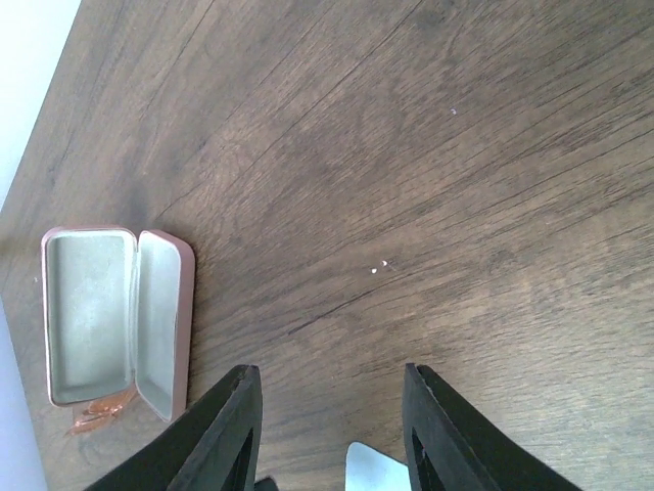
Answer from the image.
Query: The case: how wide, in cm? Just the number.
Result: 11.9
